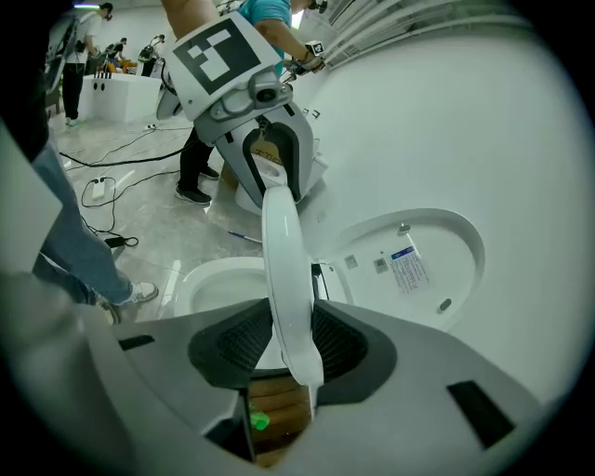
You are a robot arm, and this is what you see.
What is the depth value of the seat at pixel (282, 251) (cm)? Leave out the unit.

10.9

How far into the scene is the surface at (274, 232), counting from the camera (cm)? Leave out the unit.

11.3

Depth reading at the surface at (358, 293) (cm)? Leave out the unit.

44.6

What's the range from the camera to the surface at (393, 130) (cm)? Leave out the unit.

66.7

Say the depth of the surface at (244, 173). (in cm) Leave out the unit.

14.2

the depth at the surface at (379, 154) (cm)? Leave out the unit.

72.4

